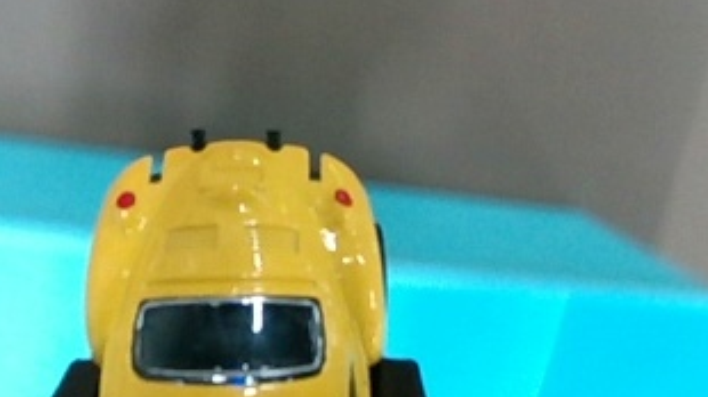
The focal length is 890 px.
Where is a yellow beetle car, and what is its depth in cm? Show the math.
Location: (236, 279)
Edges: (101, 371), (368, 371)
Size in the image = 368 - 101 = 267 px
True size ≈ 3.8 cm
Depth = focal length * true size / size in the image = 890 * 3.8 / 267 = 12.7 cm
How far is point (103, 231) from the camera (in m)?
0.139
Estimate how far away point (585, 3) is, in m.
0.367
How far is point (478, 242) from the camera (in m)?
0.304
